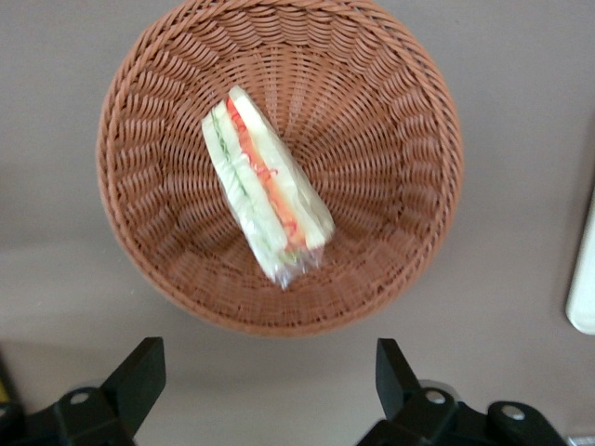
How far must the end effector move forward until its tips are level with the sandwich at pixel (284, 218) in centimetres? 8.4 centimetres
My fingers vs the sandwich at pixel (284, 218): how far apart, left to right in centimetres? Right 0.2 centimetres
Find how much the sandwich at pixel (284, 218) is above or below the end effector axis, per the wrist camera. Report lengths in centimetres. Up 4.5 centimetres
